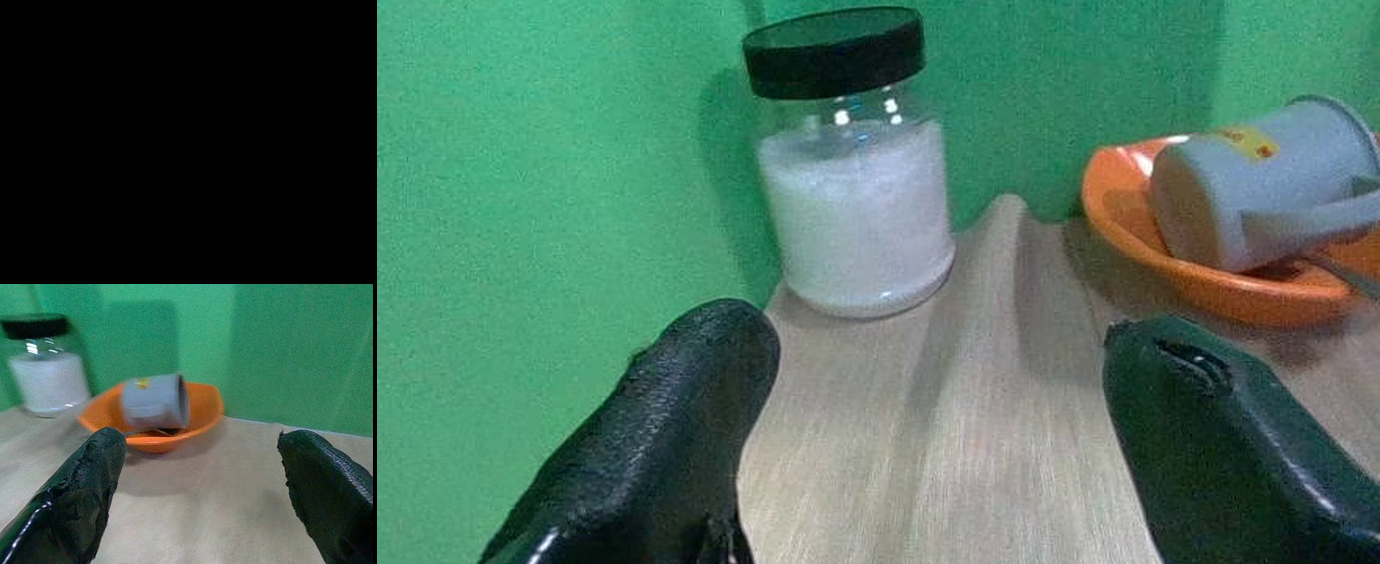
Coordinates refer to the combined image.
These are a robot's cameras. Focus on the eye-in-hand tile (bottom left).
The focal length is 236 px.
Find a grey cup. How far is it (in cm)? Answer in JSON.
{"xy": [153, 402], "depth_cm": 30.1}
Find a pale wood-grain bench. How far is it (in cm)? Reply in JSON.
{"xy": [198, 518], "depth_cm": 23.0}
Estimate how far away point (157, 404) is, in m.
0.30
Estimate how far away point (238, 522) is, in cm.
22.6
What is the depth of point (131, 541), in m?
0.21
